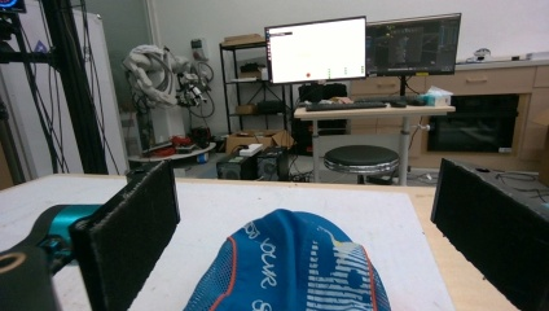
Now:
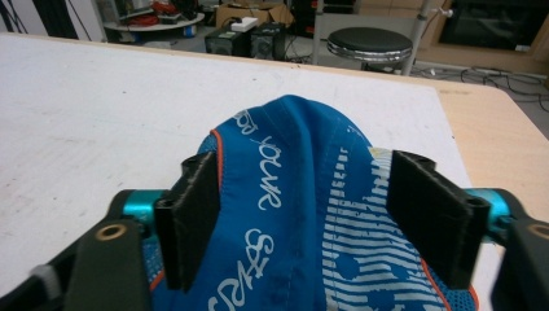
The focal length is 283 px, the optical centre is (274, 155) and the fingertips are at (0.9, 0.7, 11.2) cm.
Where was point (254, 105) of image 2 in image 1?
[257, 217]
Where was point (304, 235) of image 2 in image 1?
[287, 301]
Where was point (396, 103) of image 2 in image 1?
[376, 208]
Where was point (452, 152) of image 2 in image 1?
[422, 245]
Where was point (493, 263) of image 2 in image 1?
out of view
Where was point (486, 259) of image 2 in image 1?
out of view
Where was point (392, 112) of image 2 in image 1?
[373, 216]
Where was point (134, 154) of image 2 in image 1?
[164, 265]
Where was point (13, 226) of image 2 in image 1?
out of view
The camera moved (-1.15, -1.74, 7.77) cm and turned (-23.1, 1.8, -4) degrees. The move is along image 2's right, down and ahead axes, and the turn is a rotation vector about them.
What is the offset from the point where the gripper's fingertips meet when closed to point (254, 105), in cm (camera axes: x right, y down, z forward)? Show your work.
Match in image 1: (257, 217)
Lens distortion: small
Without the rotation = (257, 217) rotated by (23.1, -1.8, 4) degrees = (248, 100)
Shift in x = 248 - 254 = -6 px, too small to triangulate
Depth by eye ~ 32.6 cm
Right of the camera = (x - centre x) * depth / focal length = (254 - 274) * 32.6 / 283 = -2.3 cm
Down from the camera = (y - centre y) * depth / focal length = (105 - 155) * 32.6 / 283 = -5.8 cm
Offset = (right, down, depth) - fingertips = (-2.3, -5.8, 32.6) - (0.9, 0.7, 11.2) = (-3.2, -6.5, 21.4) cm
Between the fingers? no
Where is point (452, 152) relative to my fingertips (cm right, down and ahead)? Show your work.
Match in image 1: (422, 245)
Lens distortion: small
Without the rotation = (422, 245) rotated by (23.1, -1.8, 4) degrees = (402, 137)
Shift in x = 402 - 452 = -50 px
Pixels from centre = 402 - 274 = 128 px
Depth = (focal length * move right - pixels from centre * move ahead) / shift = (283 * (-1.15) - 128 * 7.77) / (-50) = (-325.45 - 994.56) / (-50) = -1320.01 / (-50) = 26.4 cm
Right of the camera ~ 16.8 cm
Down from the camera ~ -0.3 cm
Offset = (right, down, depth) - fingertips = (16.8, -0.3, 26.4) - (0.9, 0.7, 11.2) = (15.9, -1.0, 15.2) cm
Between the fingers? no
